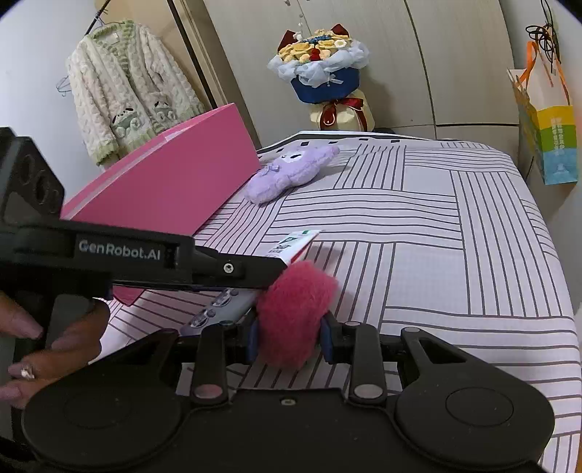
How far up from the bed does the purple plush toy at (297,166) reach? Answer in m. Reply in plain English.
I'd say 0.040 m.
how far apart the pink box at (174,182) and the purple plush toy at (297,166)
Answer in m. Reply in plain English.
approx 0.140 m
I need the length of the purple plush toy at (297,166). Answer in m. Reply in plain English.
I'd guess 0.121 m.
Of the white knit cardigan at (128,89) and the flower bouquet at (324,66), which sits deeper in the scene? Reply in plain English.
The white knit cardigan, I'd say.
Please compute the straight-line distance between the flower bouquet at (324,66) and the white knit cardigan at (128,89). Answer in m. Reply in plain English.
Close to 0.821 m.
